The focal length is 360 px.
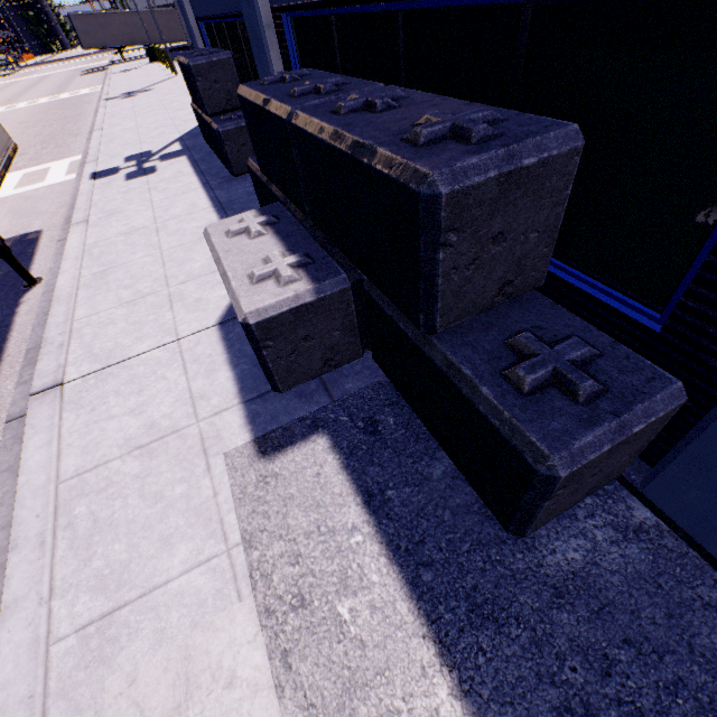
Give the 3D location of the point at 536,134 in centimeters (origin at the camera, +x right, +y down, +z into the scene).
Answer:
(87, -110, 176)

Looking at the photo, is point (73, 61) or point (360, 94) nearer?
point (360, 94)

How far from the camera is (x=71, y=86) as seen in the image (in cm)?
3020

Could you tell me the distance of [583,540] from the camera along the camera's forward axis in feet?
7.85

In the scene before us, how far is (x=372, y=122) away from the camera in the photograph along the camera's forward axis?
7.54 ft

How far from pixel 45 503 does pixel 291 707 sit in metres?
2.61

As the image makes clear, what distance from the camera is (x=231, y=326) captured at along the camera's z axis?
4.27m

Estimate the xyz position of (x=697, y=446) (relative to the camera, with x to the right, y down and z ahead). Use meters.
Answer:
(1.88, 0.49, 1.98)

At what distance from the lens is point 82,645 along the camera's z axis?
7.91ft

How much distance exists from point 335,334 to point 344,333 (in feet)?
0.29

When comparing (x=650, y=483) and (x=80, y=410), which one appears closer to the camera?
(x=650, y=483)

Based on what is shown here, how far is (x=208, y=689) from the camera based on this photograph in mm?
2188

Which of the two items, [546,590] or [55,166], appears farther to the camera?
[55,166]

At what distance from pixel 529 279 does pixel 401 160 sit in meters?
1.13

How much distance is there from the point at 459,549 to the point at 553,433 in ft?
3.95

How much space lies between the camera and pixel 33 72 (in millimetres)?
53625

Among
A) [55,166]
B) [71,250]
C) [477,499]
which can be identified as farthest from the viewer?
[55,166]

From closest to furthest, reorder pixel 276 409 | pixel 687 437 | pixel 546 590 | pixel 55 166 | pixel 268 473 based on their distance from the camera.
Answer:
1. pixel 687 437
2. pixel 546 590
3. pixel 268 473
4. pixel 276 409
5. pixel 55 166

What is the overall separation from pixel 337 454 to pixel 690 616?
7.91 feet

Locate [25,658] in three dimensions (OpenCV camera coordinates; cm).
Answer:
(-221, 199, 238)

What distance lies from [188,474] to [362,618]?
1.85 meters

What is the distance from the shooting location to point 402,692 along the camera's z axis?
6.55 feet

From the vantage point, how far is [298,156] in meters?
3.04
